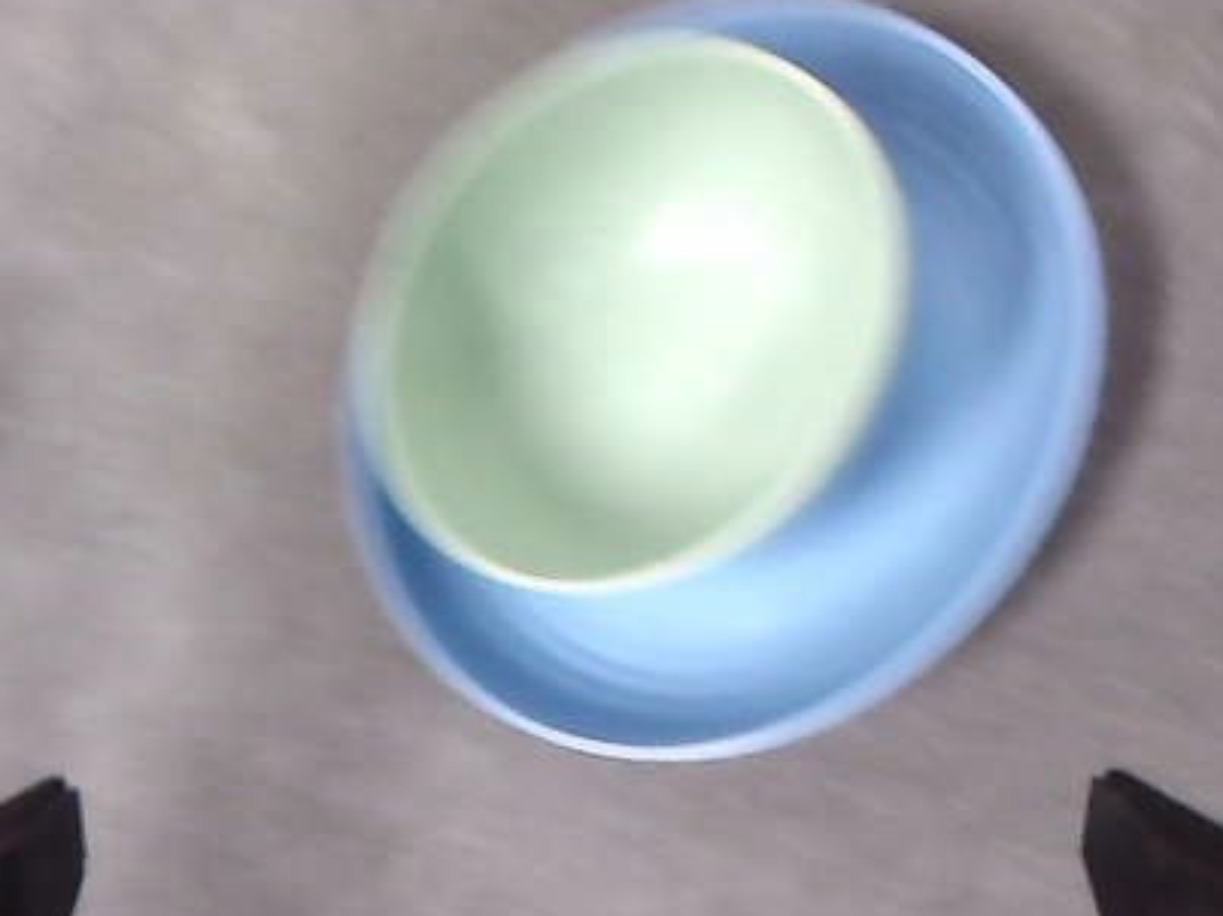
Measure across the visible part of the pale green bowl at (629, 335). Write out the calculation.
Physical span ≈ 13.3 cm
Opposite edges: (631, 37), (631, 580)
Span in pixels = 580 - 37 = 543 px
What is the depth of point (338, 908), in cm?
37.9
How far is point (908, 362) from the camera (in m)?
0.340
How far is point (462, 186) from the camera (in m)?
0.357
